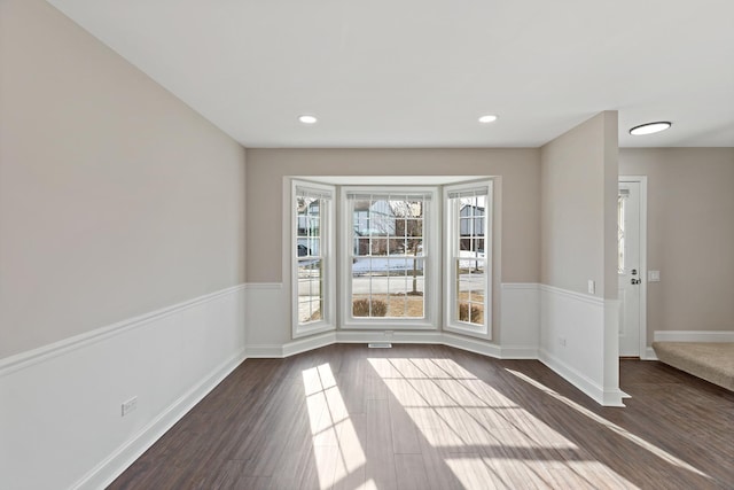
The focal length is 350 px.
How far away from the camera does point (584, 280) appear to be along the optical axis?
3.36 meters

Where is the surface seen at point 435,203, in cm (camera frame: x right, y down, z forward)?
(93, -56, 482)

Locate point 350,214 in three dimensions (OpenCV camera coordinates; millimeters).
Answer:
(-228, -425, 4859)

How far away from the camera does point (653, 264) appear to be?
4199 mm

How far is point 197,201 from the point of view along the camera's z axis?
3061 mm

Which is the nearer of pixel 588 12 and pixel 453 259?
pixel 588 12

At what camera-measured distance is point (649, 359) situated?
13.7ft

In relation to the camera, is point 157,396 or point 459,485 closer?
point 459,485

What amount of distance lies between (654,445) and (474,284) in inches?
93.0

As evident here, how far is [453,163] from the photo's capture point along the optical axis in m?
4.21

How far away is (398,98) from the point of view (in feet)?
8.99

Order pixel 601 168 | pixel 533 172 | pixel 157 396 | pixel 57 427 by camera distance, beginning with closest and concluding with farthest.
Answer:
pixel 57 427 → pixel 157 396 → pixel 601 168 → pixel 533 172

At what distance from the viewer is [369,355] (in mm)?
4258

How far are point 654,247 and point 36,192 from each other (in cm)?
556

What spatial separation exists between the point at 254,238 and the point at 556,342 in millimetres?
3600

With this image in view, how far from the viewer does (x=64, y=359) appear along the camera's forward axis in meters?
1.76

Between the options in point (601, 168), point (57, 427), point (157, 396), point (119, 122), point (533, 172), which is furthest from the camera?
point (533, 172)

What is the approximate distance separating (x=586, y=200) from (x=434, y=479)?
2.74 metres

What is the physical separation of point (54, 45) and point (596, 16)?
2.68 m

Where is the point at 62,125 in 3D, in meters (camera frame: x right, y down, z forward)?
(-1.50, -0.59, 1.75)

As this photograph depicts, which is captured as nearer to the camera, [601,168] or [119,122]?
[119,122]

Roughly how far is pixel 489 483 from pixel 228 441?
5.66 ft

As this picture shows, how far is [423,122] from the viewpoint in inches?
129
